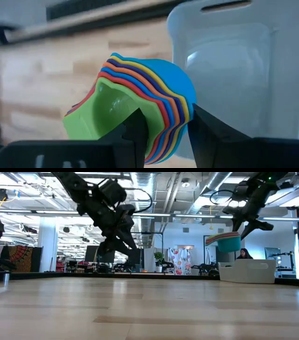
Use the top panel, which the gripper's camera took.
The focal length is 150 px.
Q1. At what distance from the camera does pixel [98, 69] appear (cm)? Answer in JSON.
A1. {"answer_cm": 35.5}

Q2. Which of the two, the basket located at [243, 80] or pixel [149, 17], is further from the camera? Answer in JSON.
A2. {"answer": "pixel [149, 17]"}

Q3. I want to know how far pixel [248, 80] is from the camera. [cm] Answer in JSON.
A3. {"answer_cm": 23.1}

Q4. distance from camera to pixel [174, 155] (cm)? Answer in JSON.
A4. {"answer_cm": 28.2}

Q5. What is the distance between the camera and pixel [240, 35] (cm)? Answer in JSON.
A5. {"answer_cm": 23.3}

Q6. Relative to the camera, is pixel [160, 42] farther off than pixel [78, 16]? Answer in JSON.
A6. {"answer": false}

Q7. Roughly how far is pixel [78, 16] from the basket located at [243, 80] in the actual scene (cm)? Answer in JSON.
A7. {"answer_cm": 38.0}

